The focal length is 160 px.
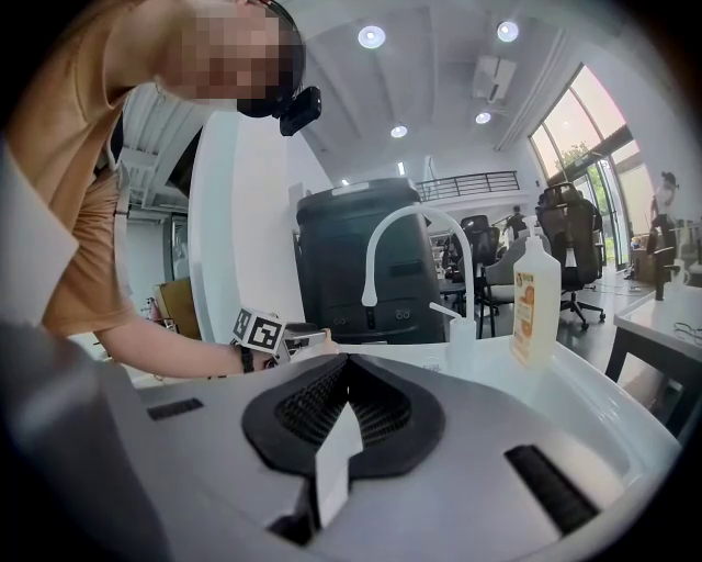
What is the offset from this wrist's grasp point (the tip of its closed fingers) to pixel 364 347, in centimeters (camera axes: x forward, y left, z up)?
(34.3, -4.8, -15.0)

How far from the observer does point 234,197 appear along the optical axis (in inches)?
13.92

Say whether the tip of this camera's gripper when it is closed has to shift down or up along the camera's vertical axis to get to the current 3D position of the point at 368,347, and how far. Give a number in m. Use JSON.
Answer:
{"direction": "down", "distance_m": 0.148}

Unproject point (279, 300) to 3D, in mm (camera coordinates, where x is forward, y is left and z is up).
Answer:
(480, 217, -73)

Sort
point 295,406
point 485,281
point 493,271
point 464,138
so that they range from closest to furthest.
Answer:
point 295,406, point 493,271, point 485,281, point 464,138

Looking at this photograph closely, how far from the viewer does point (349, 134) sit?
12.902 feet

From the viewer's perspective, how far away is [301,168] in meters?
2.338

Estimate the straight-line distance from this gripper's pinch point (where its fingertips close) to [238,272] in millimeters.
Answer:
374

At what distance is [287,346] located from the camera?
313mm

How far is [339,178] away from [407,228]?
569.1 centimetres

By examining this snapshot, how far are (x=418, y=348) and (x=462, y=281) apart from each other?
1.626 metres

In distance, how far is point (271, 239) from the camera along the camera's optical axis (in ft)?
1.560

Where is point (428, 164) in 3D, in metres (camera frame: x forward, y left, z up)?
(4.640, -2.622, 3.773)

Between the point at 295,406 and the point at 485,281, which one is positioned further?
the point at 485,281

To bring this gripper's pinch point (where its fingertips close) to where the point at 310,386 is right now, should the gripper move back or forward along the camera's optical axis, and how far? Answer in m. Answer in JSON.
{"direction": "back", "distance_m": 0.037}

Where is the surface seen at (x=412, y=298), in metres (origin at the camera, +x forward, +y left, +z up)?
(0.563, -0.222, -0.077)

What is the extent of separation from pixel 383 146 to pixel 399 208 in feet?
17.701

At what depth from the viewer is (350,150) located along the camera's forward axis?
4.425 m

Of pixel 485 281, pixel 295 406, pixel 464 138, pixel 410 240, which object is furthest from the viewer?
pixel 464 138

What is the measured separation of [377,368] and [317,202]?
580 mm

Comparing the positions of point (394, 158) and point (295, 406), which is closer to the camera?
point (295, 406)

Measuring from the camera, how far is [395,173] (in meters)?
5.045

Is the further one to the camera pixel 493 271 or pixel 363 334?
pixel 493 271

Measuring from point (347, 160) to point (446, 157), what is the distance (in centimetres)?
327.3

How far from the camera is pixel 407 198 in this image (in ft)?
1.808

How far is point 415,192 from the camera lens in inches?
21.05

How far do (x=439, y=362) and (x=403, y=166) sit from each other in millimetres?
6173
